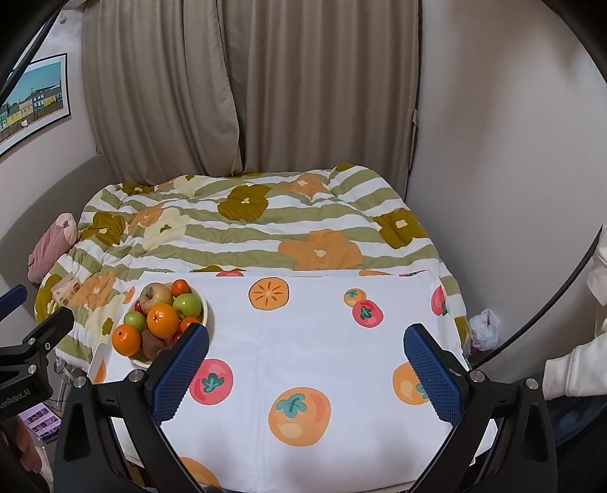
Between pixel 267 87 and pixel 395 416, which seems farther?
pixel 267 87

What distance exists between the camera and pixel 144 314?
0.375m

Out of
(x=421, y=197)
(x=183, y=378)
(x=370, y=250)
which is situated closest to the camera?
(x=183, y=378)

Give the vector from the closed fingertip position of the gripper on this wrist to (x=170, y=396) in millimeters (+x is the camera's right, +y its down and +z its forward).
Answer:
(-52, 16, -63)

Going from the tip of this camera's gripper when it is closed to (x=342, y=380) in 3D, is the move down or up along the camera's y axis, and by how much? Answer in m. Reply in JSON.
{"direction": "down", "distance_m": 0.150}

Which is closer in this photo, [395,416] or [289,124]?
[395,416]

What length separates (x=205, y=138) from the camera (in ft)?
3.559

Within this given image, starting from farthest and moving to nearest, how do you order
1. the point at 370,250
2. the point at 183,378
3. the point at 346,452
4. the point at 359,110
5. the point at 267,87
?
the point at 359,110, the point at 267,87, the point at 370,250, the point at 346,452, the point at 183,378

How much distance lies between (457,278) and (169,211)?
1.397 metres

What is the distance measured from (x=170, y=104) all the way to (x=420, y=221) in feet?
5.292

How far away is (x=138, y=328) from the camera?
33.3cm

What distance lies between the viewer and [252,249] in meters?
0.811

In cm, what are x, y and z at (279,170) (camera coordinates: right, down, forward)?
(-15.1, -54.1, 134.3)

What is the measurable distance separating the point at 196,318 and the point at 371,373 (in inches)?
12.20

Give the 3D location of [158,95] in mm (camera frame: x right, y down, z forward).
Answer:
(-838, -945, 889)

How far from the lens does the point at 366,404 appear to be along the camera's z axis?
28.8 cm

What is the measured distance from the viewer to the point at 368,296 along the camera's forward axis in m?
0.444

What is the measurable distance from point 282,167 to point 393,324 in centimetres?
119.8

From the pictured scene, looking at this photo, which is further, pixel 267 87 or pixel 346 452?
pixel 267 87

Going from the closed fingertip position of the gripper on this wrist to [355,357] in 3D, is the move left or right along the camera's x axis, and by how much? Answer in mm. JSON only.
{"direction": "right", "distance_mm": 82}

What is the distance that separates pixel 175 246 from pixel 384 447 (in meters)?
0.931

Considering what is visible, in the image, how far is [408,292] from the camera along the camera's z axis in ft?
1.463

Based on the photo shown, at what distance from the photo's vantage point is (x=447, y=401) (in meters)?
0.062

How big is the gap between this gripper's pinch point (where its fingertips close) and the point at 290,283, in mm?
344

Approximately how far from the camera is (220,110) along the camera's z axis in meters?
0.930

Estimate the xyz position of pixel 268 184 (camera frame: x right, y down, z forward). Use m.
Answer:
(-0.178, -0.374, 1.121)

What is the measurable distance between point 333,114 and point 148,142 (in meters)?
1.184
